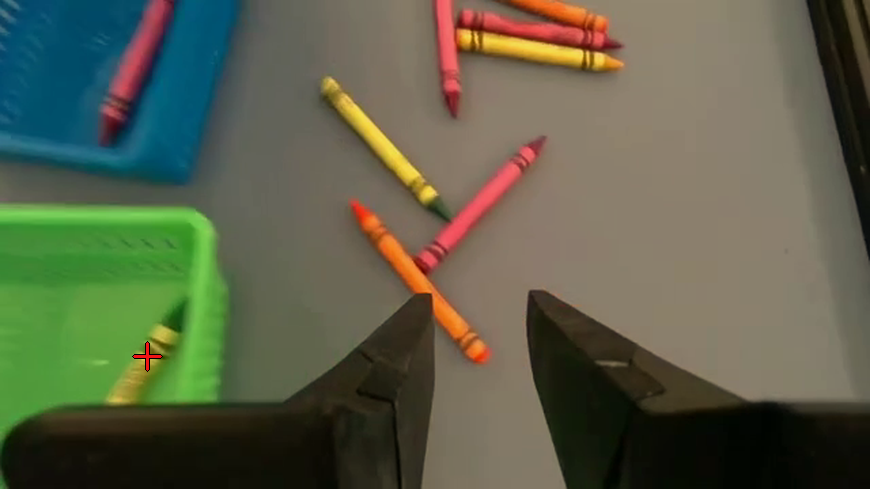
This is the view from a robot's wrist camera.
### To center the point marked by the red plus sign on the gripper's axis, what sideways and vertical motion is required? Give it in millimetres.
You point straight at the point marked by the red plus sign after moving 122 millimeters to the left and 46 millimeters down.

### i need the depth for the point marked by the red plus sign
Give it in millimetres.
The point marked by the red plus sign sits 171 millimeters from the camera.

